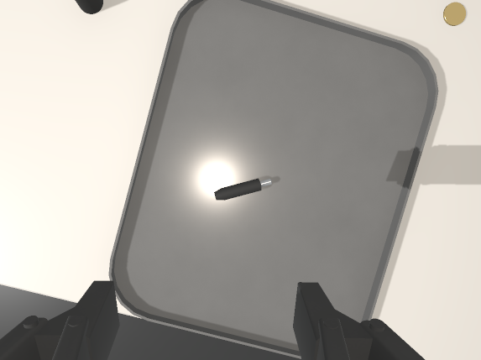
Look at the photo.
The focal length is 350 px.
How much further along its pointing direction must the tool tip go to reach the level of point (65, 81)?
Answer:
About 21.1 centimeters, forward only.
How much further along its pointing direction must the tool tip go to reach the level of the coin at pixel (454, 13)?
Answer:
About 25.1 centimeters, forward only.
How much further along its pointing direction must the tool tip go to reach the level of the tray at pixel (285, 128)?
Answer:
About 20.5 centimeters, forward only.
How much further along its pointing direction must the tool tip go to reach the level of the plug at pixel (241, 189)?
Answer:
About 17.4 centimeters, forward only.
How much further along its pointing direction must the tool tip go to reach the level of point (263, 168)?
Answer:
About 19.2 centimeters, forward only.
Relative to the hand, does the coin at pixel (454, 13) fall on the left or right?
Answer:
Hmm, right.
